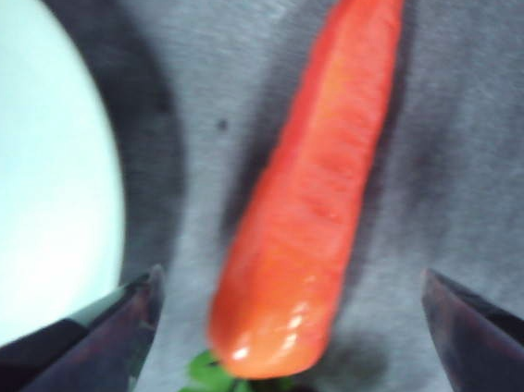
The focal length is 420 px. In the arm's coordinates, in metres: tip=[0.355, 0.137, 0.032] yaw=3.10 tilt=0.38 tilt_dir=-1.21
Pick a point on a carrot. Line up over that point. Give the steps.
Carrot: pixel (310, 202)
Where the gripper would land: (294, 280)
Gap right in the picture ≈ 0.006 m
Gap up in the picture ≈ 0.025 m
Picture right, in the arm's axes = (cos(yaw), sin(yaw)) = (cos(3.10), sin(3.10)) = (-0.999, 0.042)
Picture up, in the arm's axes = (-sin(yaw), cos(yaw)) = (-0.042, -0.999)
Move = gap right × picture right + gap up × picture up = 0.006 × (-0.999, 0.042) + 0.025 × (-0.042, -0.999) = (-0.007, -0.025) m
New position = tip + move = (0.355, 0.137) + (-0.007, -0.025) = (0.348, 0.112) m
Distance to move = √((-0.007)² + (-0.025)²) = 0.026 m
Lined up before the move (within 0.02 m)? 0.026 ≥ 0.02, so no
